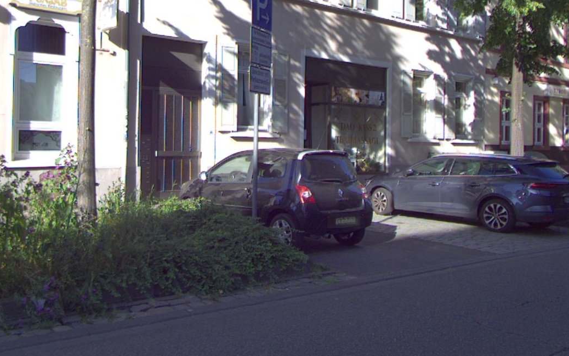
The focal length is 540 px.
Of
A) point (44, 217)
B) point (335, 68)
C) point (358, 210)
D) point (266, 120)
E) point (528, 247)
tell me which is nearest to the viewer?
point (44, 217)

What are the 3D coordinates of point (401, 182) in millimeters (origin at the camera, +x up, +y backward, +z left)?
(-87, -12867, -2586)

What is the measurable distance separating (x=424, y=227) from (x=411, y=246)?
2207 mm

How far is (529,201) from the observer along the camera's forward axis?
11.0 metres

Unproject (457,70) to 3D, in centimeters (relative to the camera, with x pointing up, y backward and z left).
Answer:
(393, -2150, -641)

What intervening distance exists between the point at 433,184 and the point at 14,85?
913 cm

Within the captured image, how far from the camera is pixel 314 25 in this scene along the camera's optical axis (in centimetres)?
1614

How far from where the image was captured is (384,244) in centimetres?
868

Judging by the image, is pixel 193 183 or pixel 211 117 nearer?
pixel 193 183

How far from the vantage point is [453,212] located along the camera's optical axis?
13.4m

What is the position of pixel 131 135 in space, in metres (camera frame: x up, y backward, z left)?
(0.94, -12.21, 3.56)

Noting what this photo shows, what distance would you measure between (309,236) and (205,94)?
607cm

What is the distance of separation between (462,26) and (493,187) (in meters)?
12.3

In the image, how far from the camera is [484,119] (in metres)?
23.0

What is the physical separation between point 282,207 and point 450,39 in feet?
49.9

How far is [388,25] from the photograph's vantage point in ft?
60.7

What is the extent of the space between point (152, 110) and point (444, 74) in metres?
12.2

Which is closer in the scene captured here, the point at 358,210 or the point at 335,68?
the point at 358,210

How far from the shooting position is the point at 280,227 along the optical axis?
730cm

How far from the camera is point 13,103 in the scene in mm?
10451

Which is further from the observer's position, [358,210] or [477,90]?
[477,90]

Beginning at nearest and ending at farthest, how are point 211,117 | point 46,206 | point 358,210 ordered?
point 46,206 < point 358,210 < point 211,117

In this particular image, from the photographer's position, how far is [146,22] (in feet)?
40.2
